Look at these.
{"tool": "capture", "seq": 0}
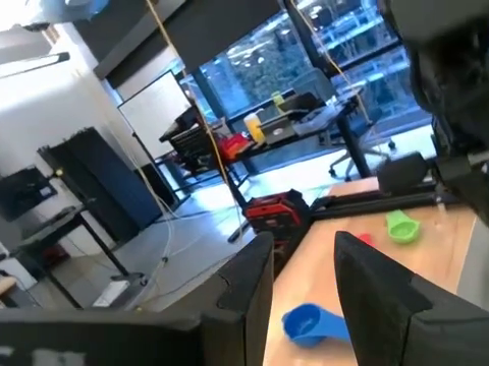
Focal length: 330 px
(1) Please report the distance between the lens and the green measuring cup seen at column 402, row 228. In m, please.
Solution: Approximately 0.586m
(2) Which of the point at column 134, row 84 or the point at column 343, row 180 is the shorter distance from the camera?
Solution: The point at column 343, row 180
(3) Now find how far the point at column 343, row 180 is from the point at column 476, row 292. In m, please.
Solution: Approximately 2.562m
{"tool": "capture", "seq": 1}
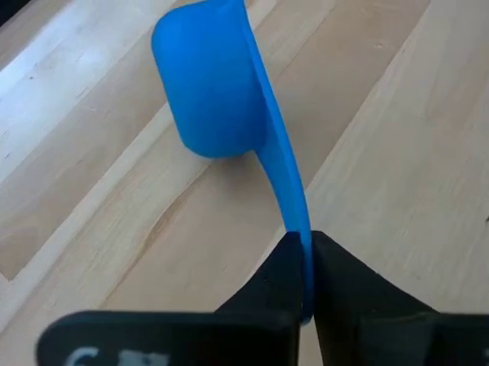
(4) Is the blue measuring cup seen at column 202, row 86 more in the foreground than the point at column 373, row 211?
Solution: Yes
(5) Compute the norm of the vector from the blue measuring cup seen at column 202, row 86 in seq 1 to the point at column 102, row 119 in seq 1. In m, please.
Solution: Approximately 0.117m
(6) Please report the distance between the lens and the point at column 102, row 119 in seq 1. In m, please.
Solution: Approximately 0.221m
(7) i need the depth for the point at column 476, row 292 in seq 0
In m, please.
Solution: Approximately 0.372m
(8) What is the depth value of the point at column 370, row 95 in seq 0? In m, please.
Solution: Approximately 3.217m
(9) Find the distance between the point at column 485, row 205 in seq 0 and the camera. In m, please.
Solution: Approximately 0.248m
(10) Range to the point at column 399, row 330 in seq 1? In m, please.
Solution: Approximately 0.042m
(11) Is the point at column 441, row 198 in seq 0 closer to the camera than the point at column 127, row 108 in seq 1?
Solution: No
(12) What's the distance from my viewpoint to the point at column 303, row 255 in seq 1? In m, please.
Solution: Approximately 0.086m
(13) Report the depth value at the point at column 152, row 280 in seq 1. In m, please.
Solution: Approximately 0.173m
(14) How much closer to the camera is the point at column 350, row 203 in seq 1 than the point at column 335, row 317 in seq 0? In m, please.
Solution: 0.303m
